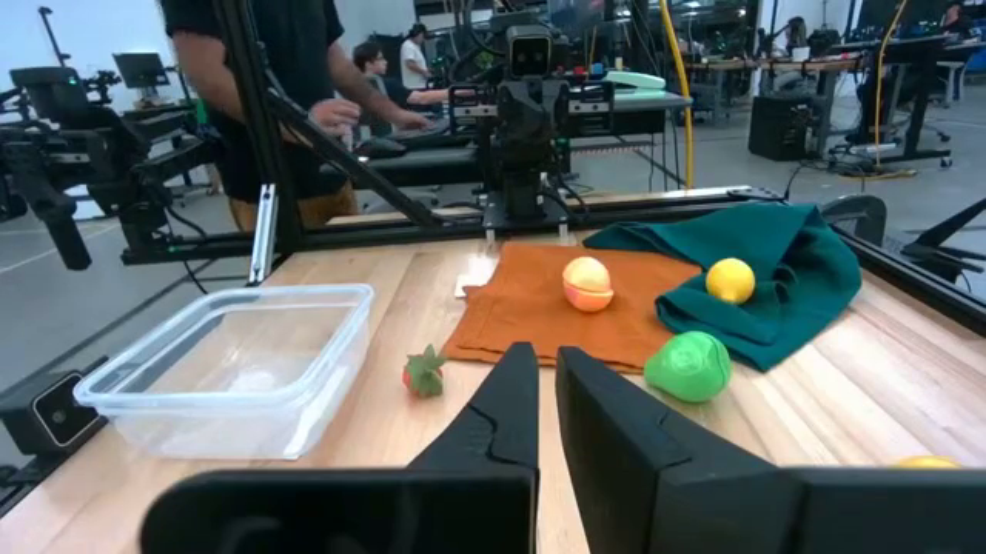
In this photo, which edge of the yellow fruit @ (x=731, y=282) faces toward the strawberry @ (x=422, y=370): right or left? left
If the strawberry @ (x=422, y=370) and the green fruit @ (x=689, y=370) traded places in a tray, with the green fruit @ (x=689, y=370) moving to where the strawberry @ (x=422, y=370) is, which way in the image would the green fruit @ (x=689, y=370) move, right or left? left
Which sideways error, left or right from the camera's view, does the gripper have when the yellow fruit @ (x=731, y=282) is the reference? left
